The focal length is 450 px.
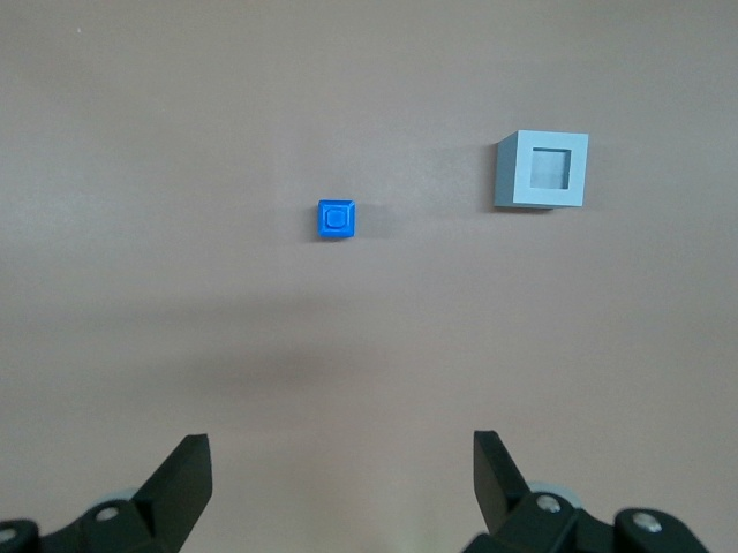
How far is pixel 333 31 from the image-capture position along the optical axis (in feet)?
1.985

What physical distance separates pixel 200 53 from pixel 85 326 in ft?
1.363

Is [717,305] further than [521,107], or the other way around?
[717,305]

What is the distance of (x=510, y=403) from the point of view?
0.670 m

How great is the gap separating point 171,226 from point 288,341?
232 mm

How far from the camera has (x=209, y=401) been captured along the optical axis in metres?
0.648

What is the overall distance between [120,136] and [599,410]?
804mm

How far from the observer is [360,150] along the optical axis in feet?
2.043

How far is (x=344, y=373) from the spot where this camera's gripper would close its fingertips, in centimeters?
50.7

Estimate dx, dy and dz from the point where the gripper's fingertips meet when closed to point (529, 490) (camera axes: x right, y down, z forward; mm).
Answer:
(48, -1, -46)

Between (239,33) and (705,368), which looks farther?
(705,368)

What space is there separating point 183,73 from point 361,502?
0.673 metres

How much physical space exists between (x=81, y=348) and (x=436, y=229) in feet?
1.763

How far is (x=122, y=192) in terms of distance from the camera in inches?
24.15

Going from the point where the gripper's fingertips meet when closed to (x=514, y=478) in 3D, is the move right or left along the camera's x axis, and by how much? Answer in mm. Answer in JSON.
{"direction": "right", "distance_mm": 45}

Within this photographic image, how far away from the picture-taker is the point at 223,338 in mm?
640

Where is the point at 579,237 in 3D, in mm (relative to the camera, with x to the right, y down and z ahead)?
(301, -58, 649)

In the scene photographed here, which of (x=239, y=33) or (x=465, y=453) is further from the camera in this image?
(x=465, y=453)

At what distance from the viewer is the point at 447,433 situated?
67.0cm

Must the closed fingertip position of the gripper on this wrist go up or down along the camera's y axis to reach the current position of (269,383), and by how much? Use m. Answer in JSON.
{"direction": "down", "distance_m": 0.102}

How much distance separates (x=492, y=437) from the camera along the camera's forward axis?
14.0cm

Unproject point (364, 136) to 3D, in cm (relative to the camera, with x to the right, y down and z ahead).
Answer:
(-1.3, -19.7, 62.1)

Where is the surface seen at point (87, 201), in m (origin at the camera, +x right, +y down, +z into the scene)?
(-0.399, -0.106, 0.612)

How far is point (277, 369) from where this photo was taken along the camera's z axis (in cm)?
64.8

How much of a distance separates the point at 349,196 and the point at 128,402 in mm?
440
